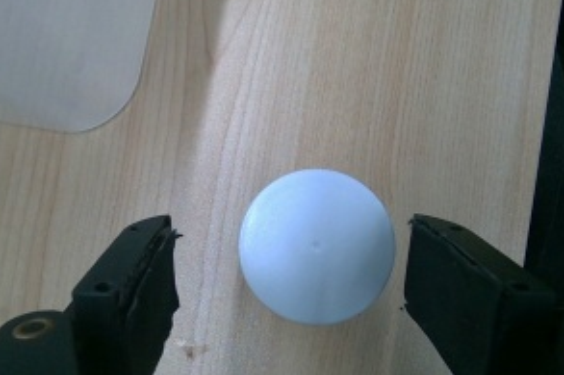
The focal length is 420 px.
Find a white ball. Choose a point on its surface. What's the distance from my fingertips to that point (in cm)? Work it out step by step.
Where the fingertips would meet: pixel (284, 249), depth ≈ 11.4 cm
White ball: pixel (318, 239), depth ≈ 10.9 cm
Ahead = object depth − fingertip depth = 10.9 − 11.4 = -0.5 cm
Right of the fingertips ≈ 0.9 cm
Down from the fingertips ≈ -0.3 cm
Total distance = √(ahead² + right² + down²) = √((-0.5)² + 0.9² + (-0.3)²) = 1.1 cm
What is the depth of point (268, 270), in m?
0.11
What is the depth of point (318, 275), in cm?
10.8
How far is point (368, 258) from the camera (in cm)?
10.8
